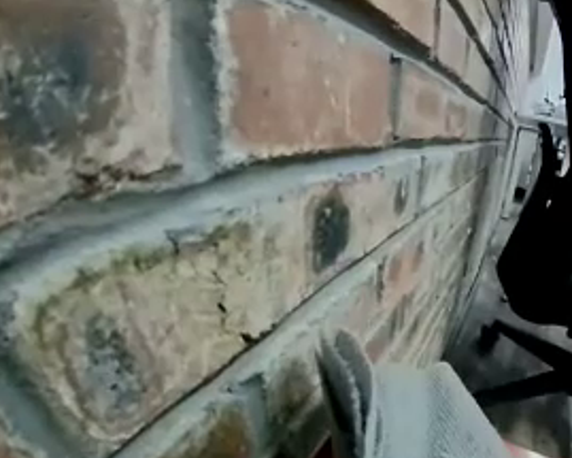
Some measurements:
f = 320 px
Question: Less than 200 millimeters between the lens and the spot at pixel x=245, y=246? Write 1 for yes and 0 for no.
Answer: 1

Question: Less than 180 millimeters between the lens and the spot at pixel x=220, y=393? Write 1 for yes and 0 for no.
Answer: 1

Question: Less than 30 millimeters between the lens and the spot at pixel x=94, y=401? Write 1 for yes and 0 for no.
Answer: 0

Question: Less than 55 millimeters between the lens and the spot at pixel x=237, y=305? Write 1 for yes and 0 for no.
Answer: 0

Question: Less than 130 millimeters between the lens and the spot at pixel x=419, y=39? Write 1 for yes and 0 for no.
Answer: 0

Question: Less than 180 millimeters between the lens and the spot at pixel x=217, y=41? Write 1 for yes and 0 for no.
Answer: 1

